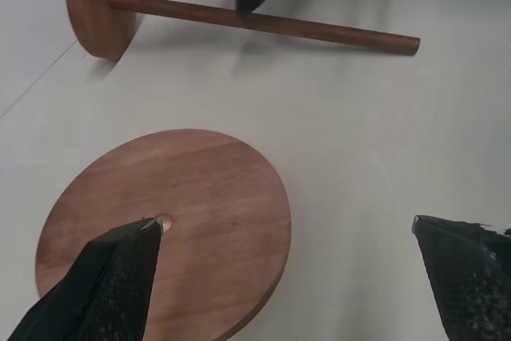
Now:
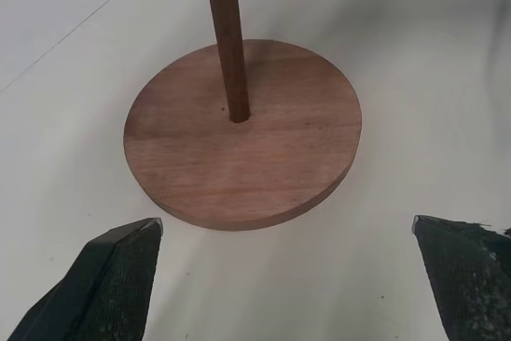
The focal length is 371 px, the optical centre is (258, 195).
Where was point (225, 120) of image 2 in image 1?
hidden
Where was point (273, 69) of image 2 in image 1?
[194, 162]
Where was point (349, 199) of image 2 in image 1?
[289, 302]
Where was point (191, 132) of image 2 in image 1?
hidden
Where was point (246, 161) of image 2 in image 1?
[172, 276]
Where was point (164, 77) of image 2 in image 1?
[79, 184]
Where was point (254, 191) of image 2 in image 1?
[182, 314]
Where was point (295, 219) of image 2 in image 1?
[233, 335]
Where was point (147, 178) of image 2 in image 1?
hidden
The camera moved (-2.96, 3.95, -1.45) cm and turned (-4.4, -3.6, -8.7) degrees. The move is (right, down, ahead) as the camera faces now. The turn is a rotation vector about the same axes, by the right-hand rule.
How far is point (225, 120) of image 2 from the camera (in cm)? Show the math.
In image 1: hidden, so can't triangulate
Estimated depth ≈ 22.2 cm
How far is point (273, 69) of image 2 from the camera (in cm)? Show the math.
In image 1: (194, 162)
Lens distortion: small
With the camera's turn undone = (194, 162) rotated by (4.4, 3.6, 8.7) degrees = (225, 126)
Shift in y = 126 - 69 = 57 px
Pixels from centre = 126 - 195 = -69 px
Depth = (focal length × move down - pixels from centre × move ahead) / shift = (371 × 3.95 - (-69) × (-1.45)) / 57 = (1465.45 - 100.05) / 57 = 1365.4 / 57 = 24.0 cm
